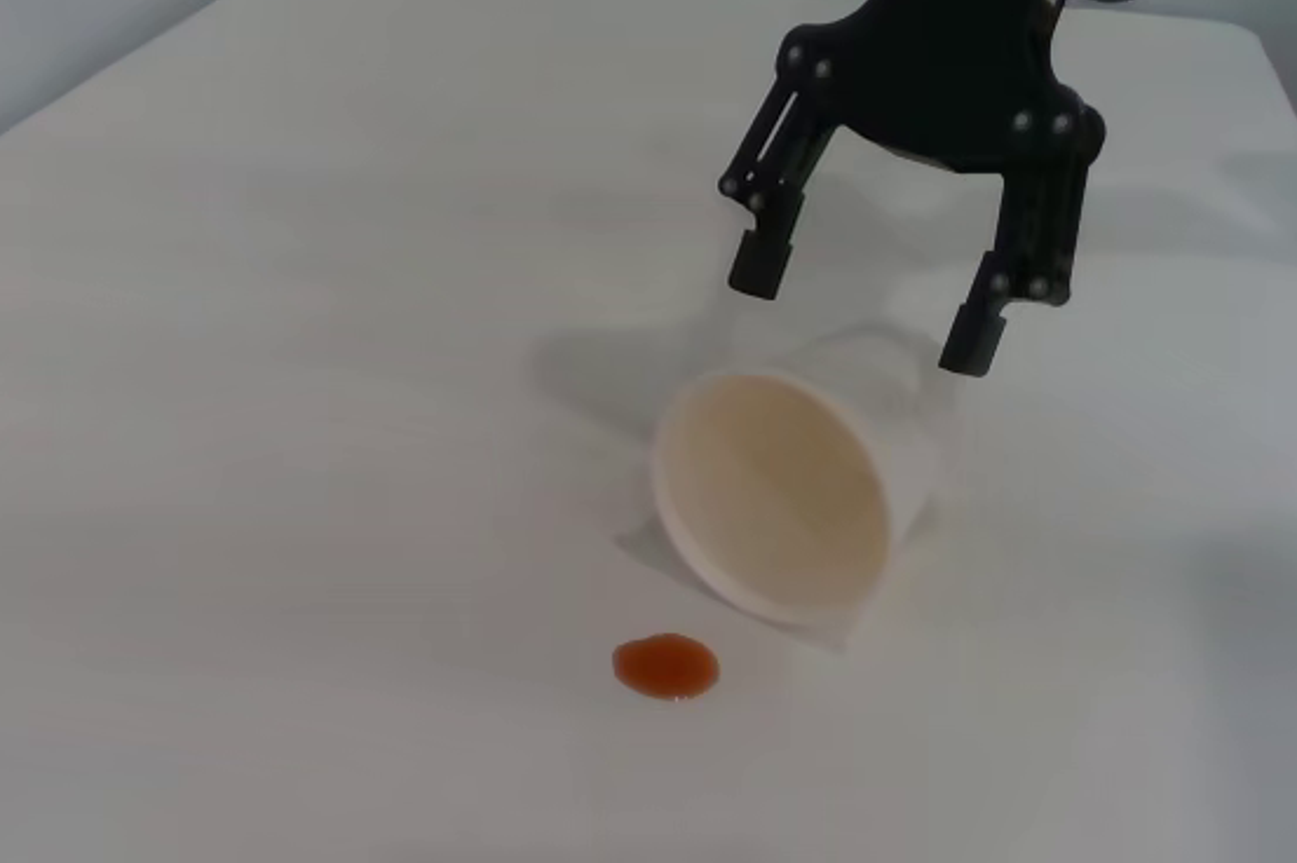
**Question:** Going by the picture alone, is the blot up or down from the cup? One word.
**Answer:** down

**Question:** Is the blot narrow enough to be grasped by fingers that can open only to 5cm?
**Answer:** Yes.

